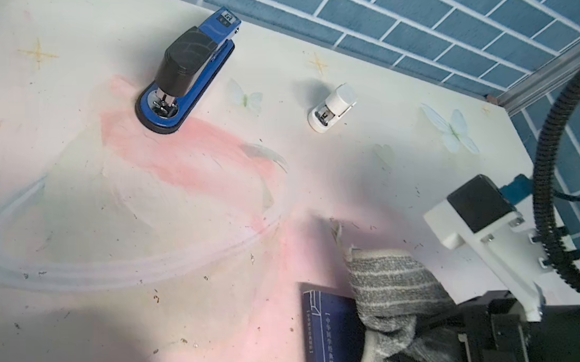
### Assess if the spot at (x=275, y=330) is at a larger distance from the camera than the spot at (x=422, y=79).
no

### What distance separates the spot at (x=436, y=184) from the blue stapler at (x=188, y=73), in millimetres?
357

### how far away is the blue stapler at (x=188, y=73) from the camera in this shot
[millimetres]
264

### What is the distance between the spot at (x=150, y=324) and the spot at (x=254, y=314), measured point to point, in millimetres?
82

